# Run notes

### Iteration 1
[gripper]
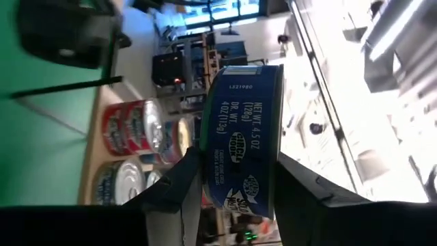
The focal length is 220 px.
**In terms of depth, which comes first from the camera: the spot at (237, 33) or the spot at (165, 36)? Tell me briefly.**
That would be the spot at (165, 36).

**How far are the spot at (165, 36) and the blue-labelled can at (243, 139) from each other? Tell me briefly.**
About 4.21 meters.

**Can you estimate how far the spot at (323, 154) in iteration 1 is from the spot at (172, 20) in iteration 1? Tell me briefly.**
3.85 meters


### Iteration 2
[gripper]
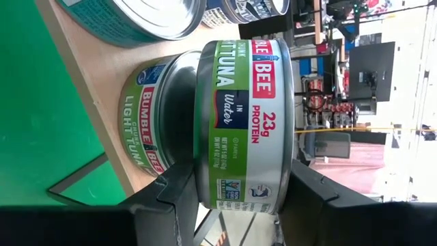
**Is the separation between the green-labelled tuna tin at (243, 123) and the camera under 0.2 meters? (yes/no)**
Yes

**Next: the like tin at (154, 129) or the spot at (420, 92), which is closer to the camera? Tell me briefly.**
The like tin at (154, 129) is nearer the lens.

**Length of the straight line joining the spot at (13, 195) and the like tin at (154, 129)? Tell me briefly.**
I'd say 0.19 meters.


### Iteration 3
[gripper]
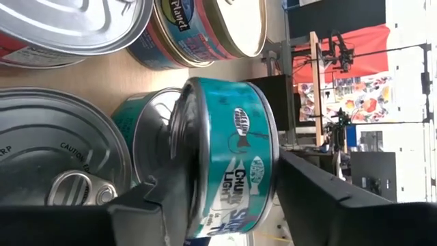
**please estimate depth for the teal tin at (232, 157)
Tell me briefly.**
Depth: 0.09 meters.

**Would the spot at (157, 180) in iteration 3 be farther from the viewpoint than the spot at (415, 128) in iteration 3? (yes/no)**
No


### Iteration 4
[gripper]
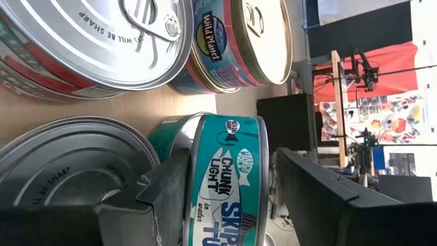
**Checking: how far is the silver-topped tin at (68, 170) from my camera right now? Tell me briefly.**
About 0.09 meters from the camera.

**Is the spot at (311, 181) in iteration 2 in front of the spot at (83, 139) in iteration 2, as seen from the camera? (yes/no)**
Yes

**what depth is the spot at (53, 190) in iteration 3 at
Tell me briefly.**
The spot at (53, 190) in iteration 3 sits about 0.09 meters away.

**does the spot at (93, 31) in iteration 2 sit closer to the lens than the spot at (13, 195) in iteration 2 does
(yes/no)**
Yes

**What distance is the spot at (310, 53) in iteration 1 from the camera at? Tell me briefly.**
3.28 meters or so.

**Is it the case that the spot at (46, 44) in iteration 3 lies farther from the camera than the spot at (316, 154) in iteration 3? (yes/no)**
No

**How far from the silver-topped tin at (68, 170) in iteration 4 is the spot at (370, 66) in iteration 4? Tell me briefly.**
It comes to 3.30 meters.

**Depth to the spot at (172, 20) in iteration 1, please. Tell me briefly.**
Roughly 4.19 meters.

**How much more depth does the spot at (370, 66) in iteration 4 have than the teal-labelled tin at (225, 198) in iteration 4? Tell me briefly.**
The spot at (370, 66) in iteration 4 sits 2.59 meters further back.

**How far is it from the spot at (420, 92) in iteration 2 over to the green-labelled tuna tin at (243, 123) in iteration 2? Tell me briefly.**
Approximately 4.55 meters.

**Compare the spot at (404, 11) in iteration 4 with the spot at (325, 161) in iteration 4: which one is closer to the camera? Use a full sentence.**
It looks like the spot at (325, 161) in iteration 4 is nearer.

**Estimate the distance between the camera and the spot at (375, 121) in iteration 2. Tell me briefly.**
It's 3.74 meters away.

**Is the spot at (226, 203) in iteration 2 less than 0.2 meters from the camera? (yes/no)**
Yes

